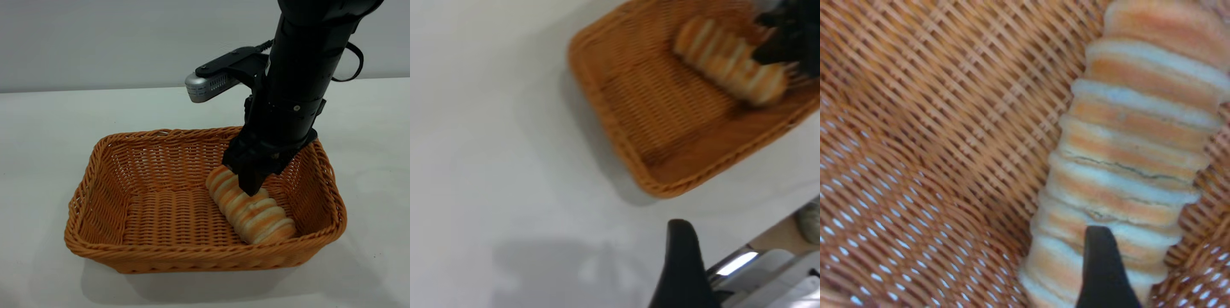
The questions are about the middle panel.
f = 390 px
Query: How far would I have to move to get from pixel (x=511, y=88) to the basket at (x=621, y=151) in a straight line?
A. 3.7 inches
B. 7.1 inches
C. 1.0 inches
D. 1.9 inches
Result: B. 7.1 inches
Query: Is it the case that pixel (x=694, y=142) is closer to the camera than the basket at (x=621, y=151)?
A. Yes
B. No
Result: B. No
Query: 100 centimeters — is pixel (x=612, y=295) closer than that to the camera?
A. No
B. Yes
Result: B. Yes
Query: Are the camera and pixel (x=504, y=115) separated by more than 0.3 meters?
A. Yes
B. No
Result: A. Yes
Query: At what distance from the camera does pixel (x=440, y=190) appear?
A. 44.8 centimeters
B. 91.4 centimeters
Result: A. 44.8 centimeters
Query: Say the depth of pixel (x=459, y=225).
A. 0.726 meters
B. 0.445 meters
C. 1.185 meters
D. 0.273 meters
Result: B. 0.445 meters
